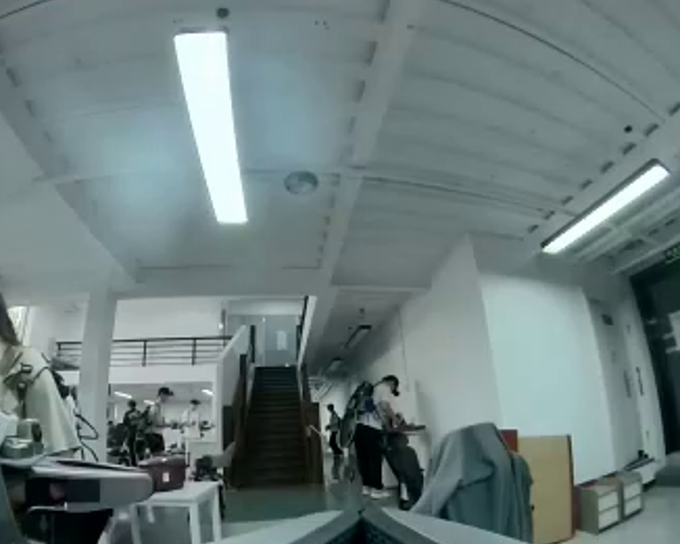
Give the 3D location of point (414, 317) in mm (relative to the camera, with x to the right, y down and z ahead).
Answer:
(996, 596, 4128)

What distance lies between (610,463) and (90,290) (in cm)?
580.7

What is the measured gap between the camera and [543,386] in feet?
7.772

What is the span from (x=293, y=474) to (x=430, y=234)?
449.4 cm

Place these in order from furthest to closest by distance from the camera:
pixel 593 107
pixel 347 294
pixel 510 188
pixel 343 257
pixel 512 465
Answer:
pixel 347 294 → pixel 343 257 → pixel 510 188 → pixel 593 107 → pixel 512 465

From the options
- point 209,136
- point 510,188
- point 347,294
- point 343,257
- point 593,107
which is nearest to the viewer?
point 209,136

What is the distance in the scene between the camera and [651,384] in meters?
2.708

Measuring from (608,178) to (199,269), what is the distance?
401.5cm

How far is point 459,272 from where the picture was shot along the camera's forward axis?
3.103 meters

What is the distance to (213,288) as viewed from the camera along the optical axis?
3.362 meters

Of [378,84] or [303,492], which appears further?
[303,492]

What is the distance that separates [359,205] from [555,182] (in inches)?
66.09

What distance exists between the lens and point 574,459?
2.070 m

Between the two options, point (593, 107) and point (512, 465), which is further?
point (593, 107)

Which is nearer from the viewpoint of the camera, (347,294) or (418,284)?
(418,284)

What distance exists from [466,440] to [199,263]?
3.217 m

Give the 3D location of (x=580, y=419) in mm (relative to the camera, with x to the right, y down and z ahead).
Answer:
(2316, 1292, 2270)

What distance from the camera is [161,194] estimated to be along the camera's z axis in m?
2.357

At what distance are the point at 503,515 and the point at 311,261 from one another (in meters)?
3.054

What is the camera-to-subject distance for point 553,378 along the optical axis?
2.428 metres

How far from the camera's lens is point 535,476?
1815 mm

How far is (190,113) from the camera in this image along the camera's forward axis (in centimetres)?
137.8

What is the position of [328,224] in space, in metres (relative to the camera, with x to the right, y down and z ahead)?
(-0.104, -0.435, 2.904)
